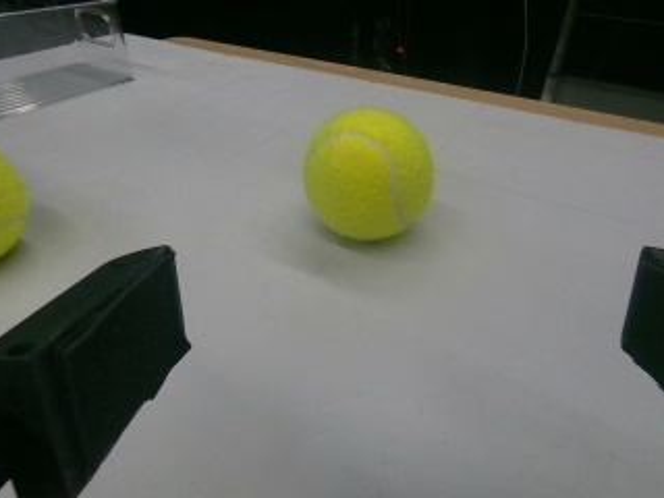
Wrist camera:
Q1. Checking: how far is the spot at (507, 73) from my camera right now? In metres, please.
A1. 1.508 m

Q2. Distance of the spot at (119, 44) relative to the spot at (532, 181)? In metres, please.
A2. 0.397 m

Q3. Based on this photo, what's the distance between the spot at (530, 413) and the spot at (256, 258)? In metres, please.
A3. 0.143 m

Q4. Would you say the spot at (256, 258) sits under 0.6 m away from the camera? True or false?
A4. true

Q5. Depth of the spot at (532, 181) from the viewer? In metres, please.
A5. 0.291 m

Q6. Which of these two is further from the camera: the spot at (40, 137), the spot at (119, 44)?
A6. the spot at (119, 44)

